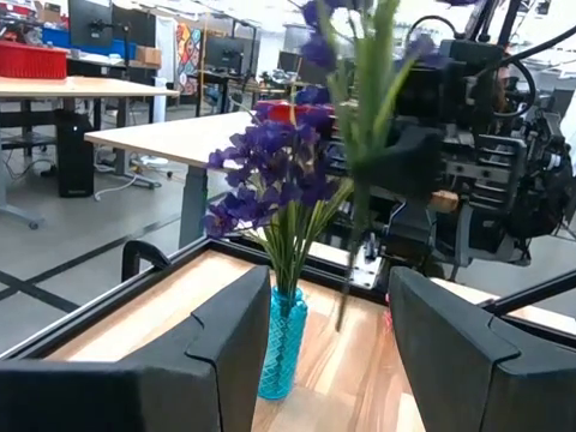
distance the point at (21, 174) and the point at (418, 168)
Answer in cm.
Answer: Roughly 385.5 cm.
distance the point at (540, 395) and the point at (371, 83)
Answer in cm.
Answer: Roughly 24.0 cm.
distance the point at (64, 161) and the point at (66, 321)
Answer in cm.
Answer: Roughly 295.8 cm.
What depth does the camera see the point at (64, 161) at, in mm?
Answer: Roughly 3032 mm.
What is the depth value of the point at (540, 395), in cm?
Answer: Roughly 5.0 cm.
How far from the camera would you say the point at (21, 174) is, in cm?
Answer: Roughly 333.1 cm.
